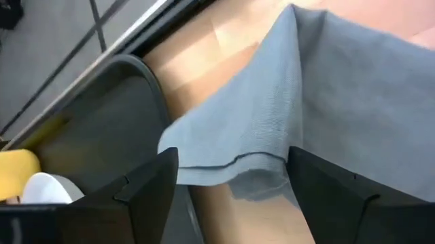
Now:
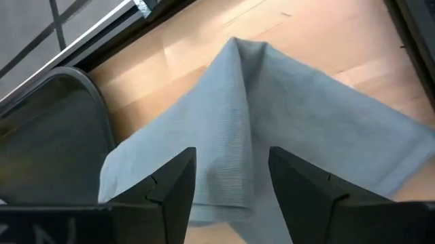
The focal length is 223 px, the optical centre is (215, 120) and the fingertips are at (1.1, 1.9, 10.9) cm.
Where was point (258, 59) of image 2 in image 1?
[317, 28]
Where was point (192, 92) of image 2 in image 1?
[246, 68]
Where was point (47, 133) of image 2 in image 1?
[106, 118]
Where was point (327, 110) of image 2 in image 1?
[397, 77]
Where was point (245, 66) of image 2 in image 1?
[302, 36]
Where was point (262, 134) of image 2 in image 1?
[320, 107]
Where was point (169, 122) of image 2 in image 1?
[221, 99]
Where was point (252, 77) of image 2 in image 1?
[311, 47]
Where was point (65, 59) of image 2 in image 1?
[121, 48]
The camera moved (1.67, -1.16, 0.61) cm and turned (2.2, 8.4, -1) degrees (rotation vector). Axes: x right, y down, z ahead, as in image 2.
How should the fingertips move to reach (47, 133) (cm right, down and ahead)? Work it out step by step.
In image 1: (106, 118)
Lens distortion: small, but the point shifts too little to triangulate reliably
Estimated depth ≈ 26.7 cm
Right of the camera ≈ -20.4 cm
Down from the camera ≈ 1.5 cm
Offset = (right, down, depth) - fingertips = (-20.4, 1.5, 26.7) - (1.1, 1.9, 10.9) = (-21.5, -0.4, 15.8) cm
Between the fingers? no
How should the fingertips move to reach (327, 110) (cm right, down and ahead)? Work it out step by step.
In image 1: (397, 77)
Lens distortion: small
With the camera's turn undone = (397, 77) rotated by (-2.2, -8.4, 1) degrees = (348, 92)
Shift in x = 348 - 327 = 21 px
Pixels from centre = 348 - 215 = 133 px
Depth = (focal length · move right - pixels from centre · move ahead) / shift = (223 · 1.67 - 133 · 0.61) / 21 = (372.41 - 81.13) / 21 = 291.28 / 21 = 13.9 cm
Right of the camera = (x - centre x) · depth / focal length = (327 - 215) · 13.9 / 223 = 7.0 cm
Down from the camera = (y - centre y) · depth / focal length = (110 - 120) · 13.9 / 223 = -0.6 cm
Offset = (right, down, depth) - fingertips = (7.0, -0.6, 13.9) - (1.1, 1.9, 10.9) = (5.9, -2.5, 3.0) cm
Between the fingers? no
